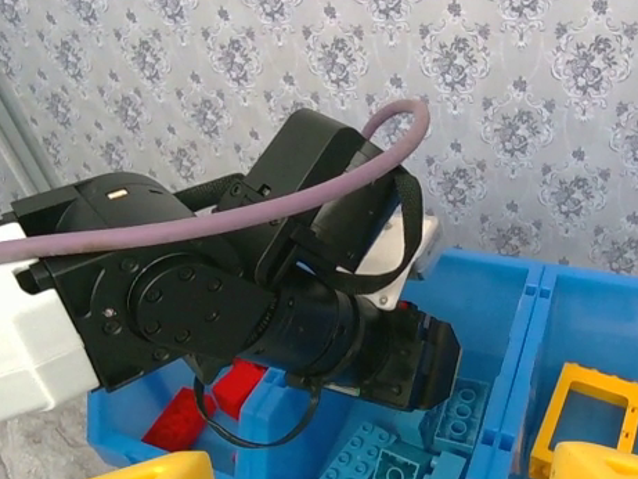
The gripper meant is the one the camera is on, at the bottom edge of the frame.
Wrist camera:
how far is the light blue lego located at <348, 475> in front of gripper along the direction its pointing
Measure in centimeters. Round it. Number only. 23
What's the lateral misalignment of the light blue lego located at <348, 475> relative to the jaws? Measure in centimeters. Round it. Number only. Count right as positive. -2
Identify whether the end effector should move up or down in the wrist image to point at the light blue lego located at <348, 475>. down
